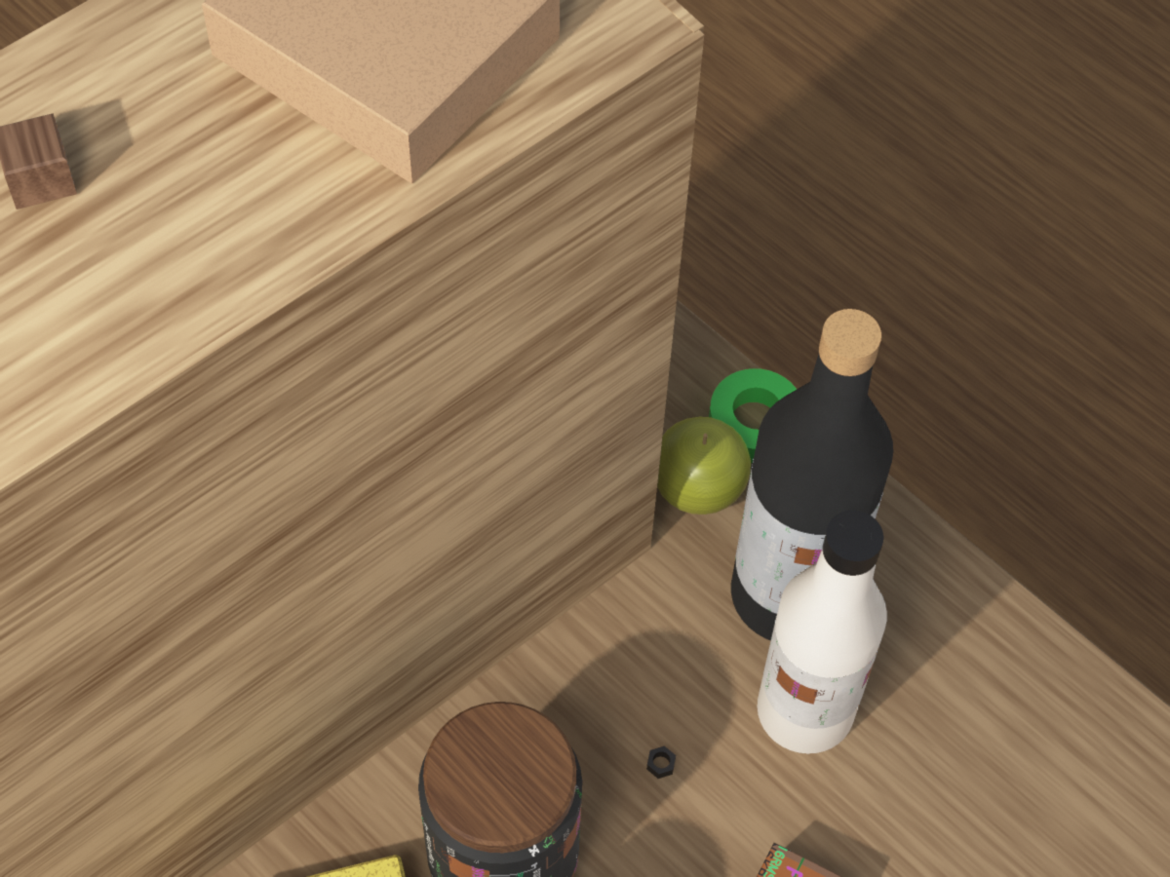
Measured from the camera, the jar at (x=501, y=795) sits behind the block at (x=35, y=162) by 11.1 in.
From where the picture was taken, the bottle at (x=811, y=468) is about 45.6 in away.
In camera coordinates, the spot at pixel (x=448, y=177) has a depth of 35.1 in.
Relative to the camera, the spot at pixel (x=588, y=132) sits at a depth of 36.4 in.
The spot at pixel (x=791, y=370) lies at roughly 95.0 in from the camera.
